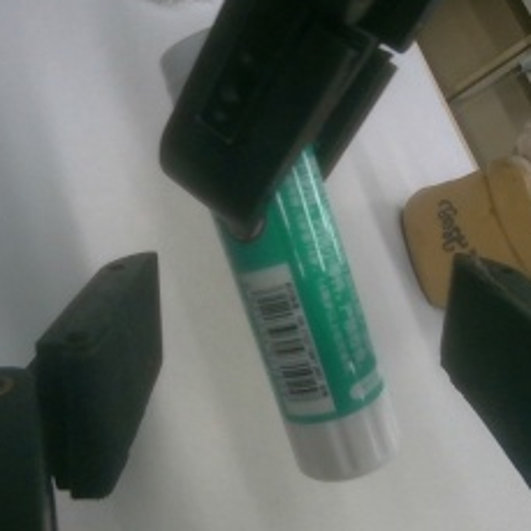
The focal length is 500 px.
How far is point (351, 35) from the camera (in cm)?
7.9
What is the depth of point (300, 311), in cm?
10.4
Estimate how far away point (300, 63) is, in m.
0.080
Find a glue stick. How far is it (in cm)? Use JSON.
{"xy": [311, 332], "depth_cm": 10.4}
